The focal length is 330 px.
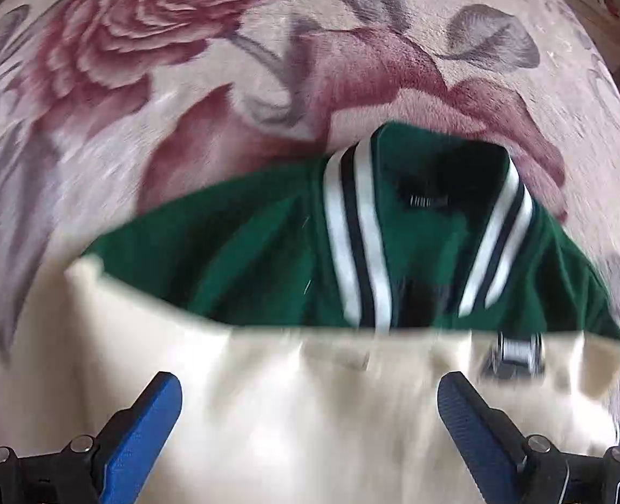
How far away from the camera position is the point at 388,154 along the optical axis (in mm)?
242

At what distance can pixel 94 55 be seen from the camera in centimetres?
30.4

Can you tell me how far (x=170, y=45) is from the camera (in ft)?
1.009

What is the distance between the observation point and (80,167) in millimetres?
264

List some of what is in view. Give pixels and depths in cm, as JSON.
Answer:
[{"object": "green jacket", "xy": [262, 248], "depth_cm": 23.3}, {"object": "flowered bed", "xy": [176, 75], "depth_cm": 29.0}]

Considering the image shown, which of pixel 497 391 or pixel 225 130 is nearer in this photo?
pixel 497 391

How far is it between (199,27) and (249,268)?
31.1 cm

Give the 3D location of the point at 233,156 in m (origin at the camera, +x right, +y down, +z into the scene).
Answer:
(-0.066, -0.083, 0.270)

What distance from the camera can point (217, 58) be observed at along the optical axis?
296 millimetres

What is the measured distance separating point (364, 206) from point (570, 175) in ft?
0.875

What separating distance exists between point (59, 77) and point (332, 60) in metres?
0.358

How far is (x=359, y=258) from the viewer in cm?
22.6

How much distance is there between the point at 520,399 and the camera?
17.3 cm

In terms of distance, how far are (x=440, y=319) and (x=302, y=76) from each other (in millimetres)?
251

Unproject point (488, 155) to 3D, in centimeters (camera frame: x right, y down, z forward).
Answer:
(15.2, -8.6, 24.4)

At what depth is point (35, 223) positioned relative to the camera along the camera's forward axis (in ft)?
0.824
